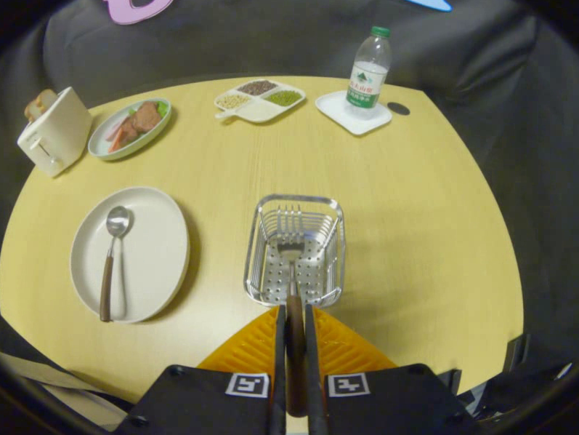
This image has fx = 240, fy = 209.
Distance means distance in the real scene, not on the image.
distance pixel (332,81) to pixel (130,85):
659 mm
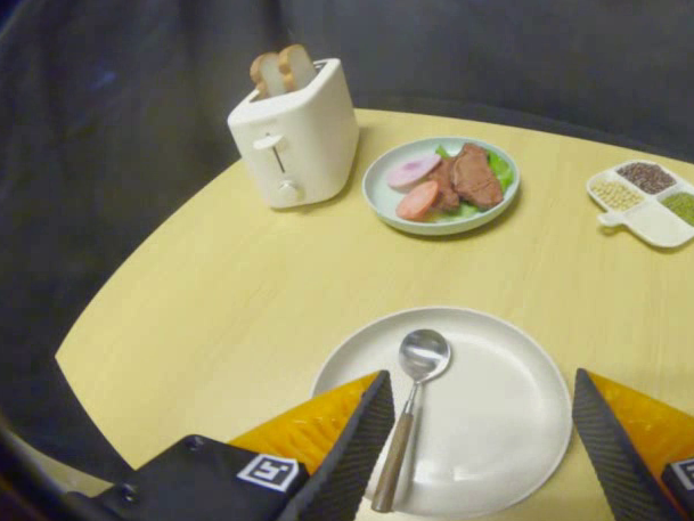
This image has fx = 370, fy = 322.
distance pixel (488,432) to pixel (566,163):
441 mm
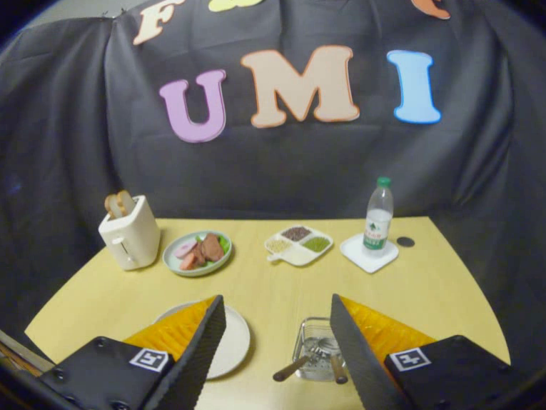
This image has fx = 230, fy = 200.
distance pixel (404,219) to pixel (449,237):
237 mm
